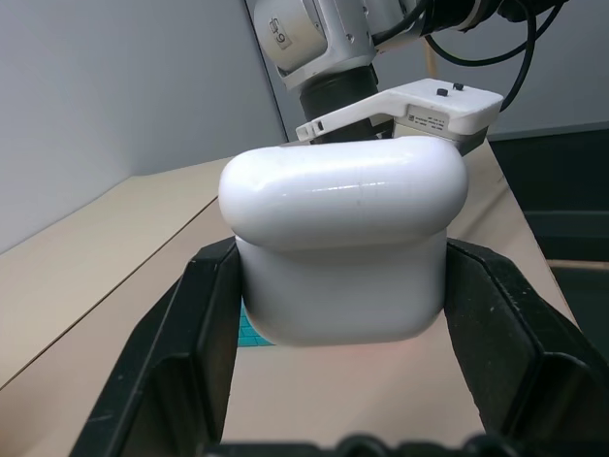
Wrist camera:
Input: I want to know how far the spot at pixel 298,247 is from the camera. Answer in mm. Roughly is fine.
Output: 80
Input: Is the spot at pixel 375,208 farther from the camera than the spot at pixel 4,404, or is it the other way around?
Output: spot at pixel 4,404
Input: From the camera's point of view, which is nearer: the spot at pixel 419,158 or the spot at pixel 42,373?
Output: spot at pixel 419,158
